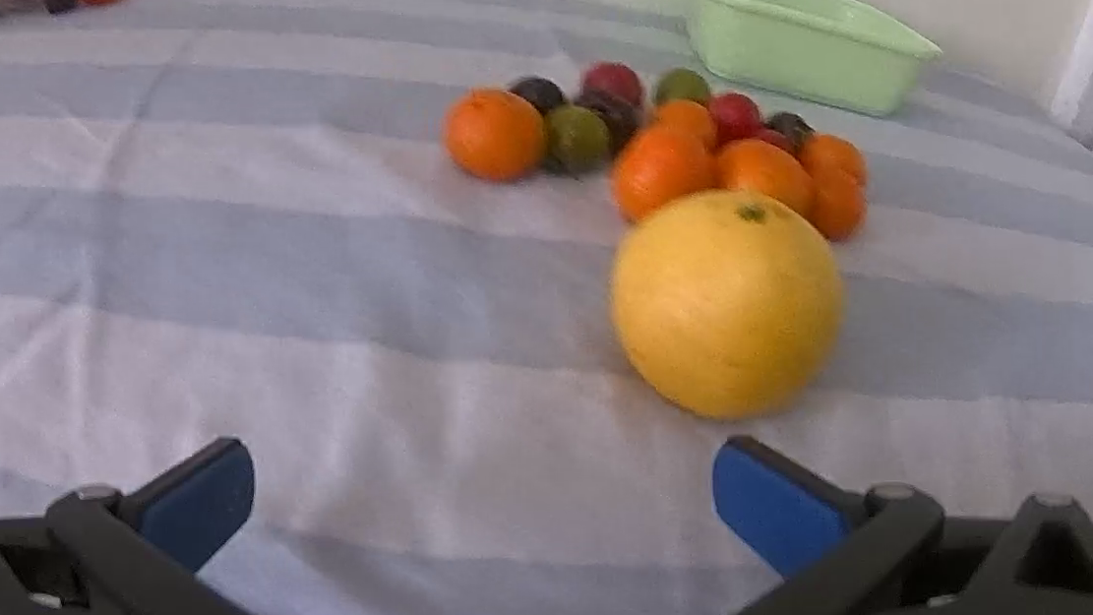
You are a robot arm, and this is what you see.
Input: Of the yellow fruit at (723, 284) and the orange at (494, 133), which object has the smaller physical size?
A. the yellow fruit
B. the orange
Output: B.
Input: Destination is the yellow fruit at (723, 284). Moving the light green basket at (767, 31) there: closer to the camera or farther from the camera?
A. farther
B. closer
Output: B.
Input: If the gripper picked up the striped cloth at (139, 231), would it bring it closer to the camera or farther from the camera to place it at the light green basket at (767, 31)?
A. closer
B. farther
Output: B.
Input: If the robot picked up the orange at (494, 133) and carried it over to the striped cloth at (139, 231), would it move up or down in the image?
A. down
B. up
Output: A.
